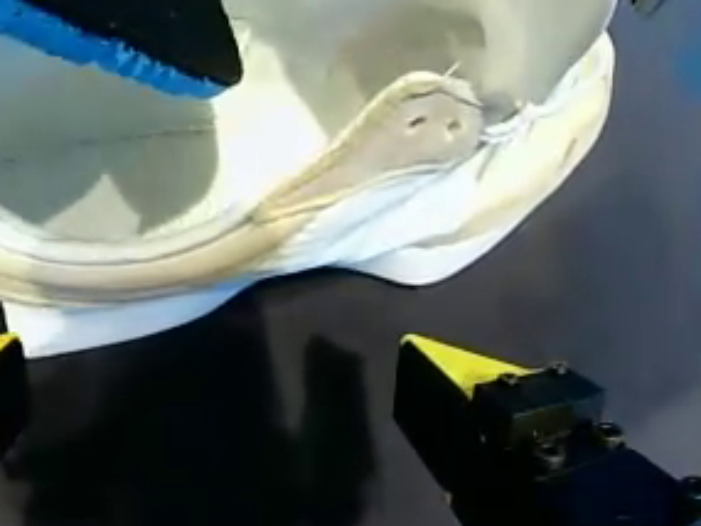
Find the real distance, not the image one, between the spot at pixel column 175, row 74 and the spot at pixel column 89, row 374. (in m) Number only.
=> 0.137
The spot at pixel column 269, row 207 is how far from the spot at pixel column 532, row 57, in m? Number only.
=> 0.070
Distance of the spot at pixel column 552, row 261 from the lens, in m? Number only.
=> 0.239
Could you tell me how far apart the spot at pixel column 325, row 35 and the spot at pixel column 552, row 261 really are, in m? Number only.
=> 0.153
